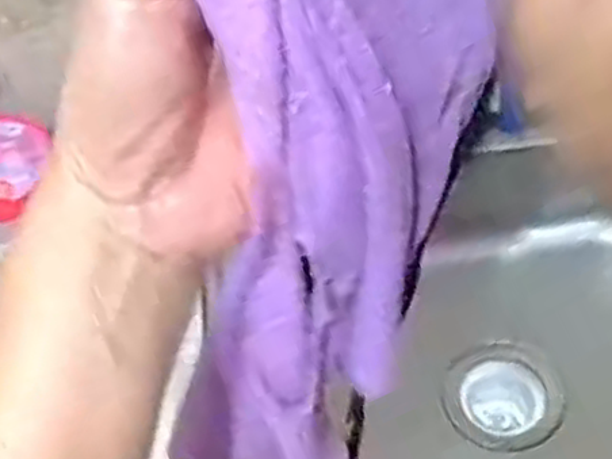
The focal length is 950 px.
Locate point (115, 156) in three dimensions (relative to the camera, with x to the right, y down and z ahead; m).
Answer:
(-0.053, -0.020, 0.271)

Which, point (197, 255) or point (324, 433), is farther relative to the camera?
point (324, 433)

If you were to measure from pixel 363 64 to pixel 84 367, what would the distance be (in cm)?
12.1

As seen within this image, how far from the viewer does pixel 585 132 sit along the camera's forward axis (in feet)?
0.793

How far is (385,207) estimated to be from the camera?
307 mm

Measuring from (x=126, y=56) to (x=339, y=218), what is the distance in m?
0.081

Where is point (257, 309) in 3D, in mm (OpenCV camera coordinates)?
(-16, 27, 317)

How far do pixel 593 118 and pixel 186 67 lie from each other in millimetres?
112

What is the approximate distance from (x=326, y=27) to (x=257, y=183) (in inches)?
1.92

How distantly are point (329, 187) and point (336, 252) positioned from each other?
25mm

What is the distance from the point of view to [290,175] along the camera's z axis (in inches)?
11.21

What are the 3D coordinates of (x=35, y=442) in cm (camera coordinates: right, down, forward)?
(-7.6, 6.0, 26.4)

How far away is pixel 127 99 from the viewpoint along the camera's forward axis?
26.7 centimetres

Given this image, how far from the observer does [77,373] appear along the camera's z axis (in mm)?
271

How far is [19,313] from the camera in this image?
276 mm

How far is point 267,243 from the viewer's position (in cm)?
29.6

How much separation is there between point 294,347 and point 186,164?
7.9cm

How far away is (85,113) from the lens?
26.7cm

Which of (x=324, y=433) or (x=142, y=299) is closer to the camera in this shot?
(x=142, y=299)

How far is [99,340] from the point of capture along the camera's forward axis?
27.3 centimetres
